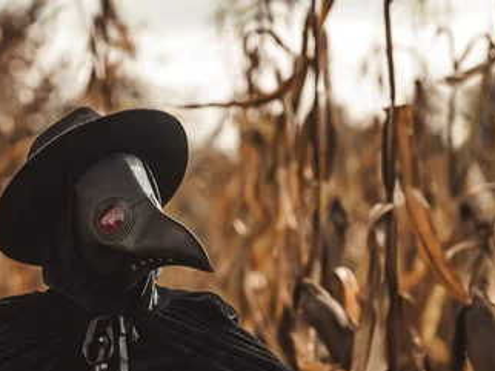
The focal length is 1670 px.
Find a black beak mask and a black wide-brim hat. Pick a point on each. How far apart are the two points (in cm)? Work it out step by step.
Black beak mask: at (128, 225), depth: about 282.0 cm
Black wide-brim hat: at (71, 160), depth: about 295.0 cm
Offset in the image plane: about 15.6 cm
Depth offset = 295.0 - 282.0 = 13.0 cm
Total distance = sqrt(offset in the image plane^2 + depth offset^2) = sqrt(15.6^2 + 13.0^2) = 20.3 cm
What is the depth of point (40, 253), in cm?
310.5
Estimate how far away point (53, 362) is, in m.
2.952
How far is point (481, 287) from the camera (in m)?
3.487
